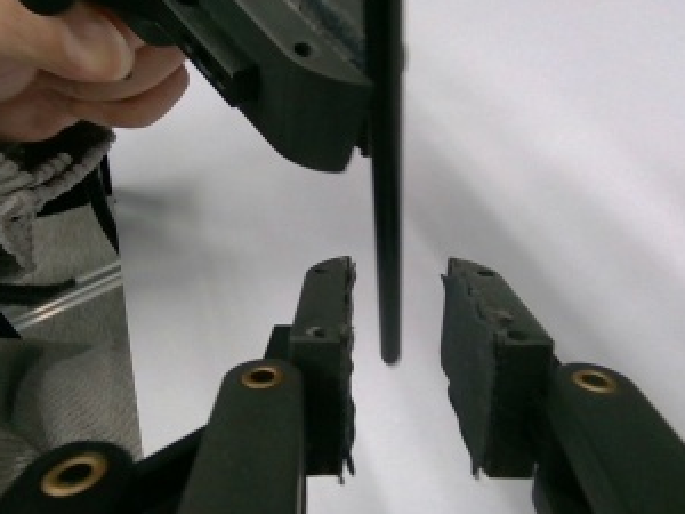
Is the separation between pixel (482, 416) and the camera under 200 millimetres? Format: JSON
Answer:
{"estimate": true}
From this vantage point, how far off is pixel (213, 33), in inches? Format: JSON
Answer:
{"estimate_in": 3.8}
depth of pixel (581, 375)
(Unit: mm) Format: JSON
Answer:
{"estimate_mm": 69}
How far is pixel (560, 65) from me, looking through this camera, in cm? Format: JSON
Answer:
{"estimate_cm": 28.6}
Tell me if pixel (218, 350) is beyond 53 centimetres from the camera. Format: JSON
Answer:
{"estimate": false}
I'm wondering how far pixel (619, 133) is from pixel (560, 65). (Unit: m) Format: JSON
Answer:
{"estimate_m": 0.068}
